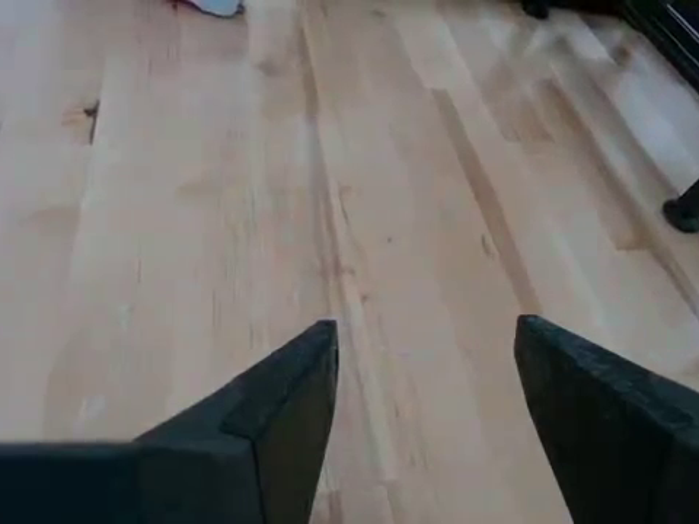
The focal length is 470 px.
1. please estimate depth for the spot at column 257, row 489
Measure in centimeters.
5.8 centimeters
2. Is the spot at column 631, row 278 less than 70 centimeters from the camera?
Yes
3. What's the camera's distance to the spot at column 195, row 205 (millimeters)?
252 millimeters
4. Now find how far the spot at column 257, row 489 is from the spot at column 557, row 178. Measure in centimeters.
31.8 centimeters
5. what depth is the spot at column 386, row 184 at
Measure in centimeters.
28.7 centimeters
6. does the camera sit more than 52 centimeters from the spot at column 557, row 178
No
